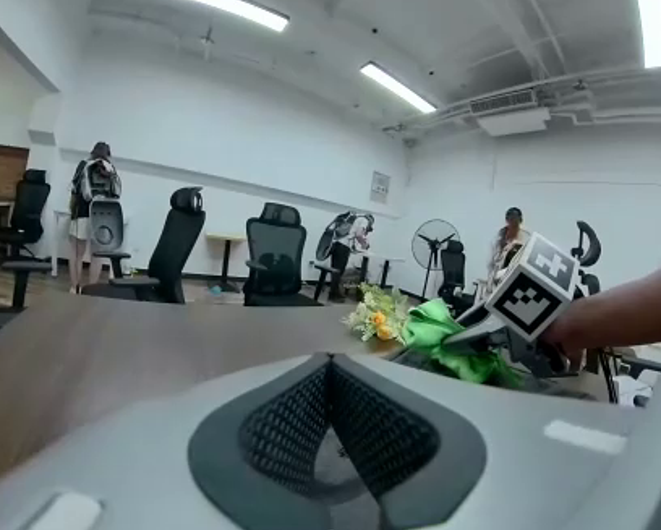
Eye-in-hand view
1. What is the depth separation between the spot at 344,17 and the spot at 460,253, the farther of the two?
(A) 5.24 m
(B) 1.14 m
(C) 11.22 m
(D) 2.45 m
B
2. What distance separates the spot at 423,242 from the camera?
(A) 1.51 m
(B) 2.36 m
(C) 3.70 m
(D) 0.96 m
C
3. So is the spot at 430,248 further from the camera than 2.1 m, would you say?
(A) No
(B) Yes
B
